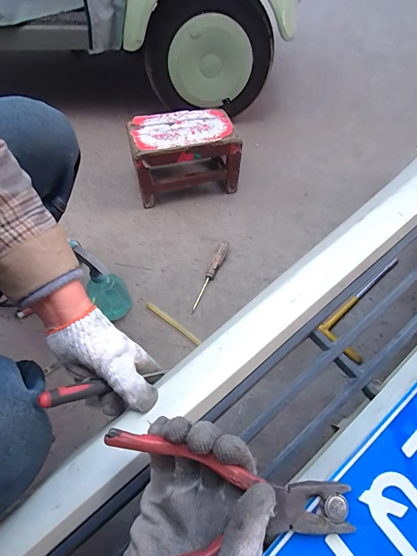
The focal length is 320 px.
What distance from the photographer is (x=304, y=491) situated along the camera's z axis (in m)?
0.25

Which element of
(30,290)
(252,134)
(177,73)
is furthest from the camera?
(252,134)

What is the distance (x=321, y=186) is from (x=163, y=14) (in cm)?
67.6

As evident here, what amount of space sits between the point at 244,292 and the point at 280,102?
2.964ft

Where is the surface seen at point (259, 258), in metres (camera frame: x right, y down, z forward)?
(0.132, -0.052, 0.839)

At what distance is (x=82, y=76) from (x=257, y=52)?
59.7 cm

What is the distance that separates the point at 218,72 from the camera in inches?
39.73

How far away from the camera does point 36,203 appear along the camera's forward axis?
0.34 meters

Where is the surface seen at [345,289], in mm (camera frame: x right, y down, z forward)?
(156, 14, 367)

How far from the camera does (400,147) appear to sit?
1.11 m

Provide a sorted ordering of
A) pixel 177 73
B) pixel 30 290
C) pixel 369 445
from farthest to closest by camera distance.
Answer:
1. pixel 177 73
2. pixel 30 290
3. pixel 369 445

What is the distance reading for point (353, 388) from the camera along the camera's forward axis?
327 mm

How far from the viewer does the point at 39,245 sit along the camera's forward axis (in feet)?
1.06

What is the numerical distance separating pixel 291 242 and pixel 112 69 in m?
0.83

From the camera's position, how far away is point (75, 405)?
24.31 inches

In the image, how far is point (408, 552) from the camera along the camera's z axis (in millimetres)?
255

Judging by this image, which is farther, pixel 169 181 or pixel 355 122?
pixel 355 122

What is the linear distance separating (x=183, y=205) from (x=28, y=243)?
25.56 inches

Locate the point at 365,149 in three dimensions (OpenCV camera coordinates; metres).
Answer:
(0.543, -0.446, 1.116)

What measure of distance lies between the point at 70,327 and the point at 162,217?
624mm

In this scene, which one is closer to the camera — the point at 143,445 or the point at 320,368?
the point at 143,445

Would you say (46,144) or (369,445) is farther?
(46,144)

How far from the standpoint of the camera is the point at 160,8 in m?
0.92
